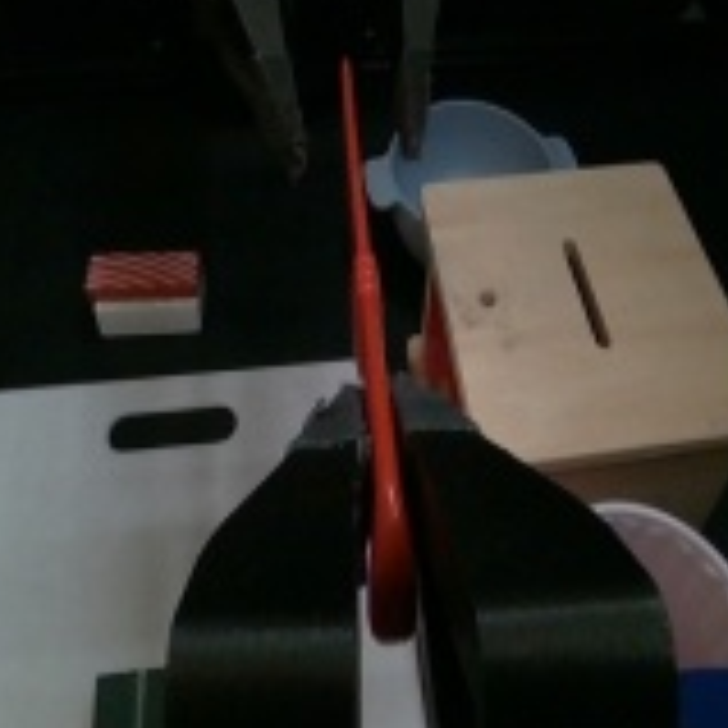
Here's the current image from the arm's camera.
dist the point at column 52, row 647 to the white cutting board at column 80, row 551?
0.043 m
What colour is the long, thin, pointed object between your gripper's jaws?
Red-orange
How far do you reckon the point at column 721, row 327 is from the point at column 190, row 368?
0.319 m
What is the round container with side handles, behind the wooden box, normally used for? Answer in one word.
Holding
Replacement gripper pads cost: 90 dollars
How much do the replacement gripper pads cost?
The replacement gripper pads cost 90 dollars.
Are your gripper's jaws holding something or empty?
Holding something
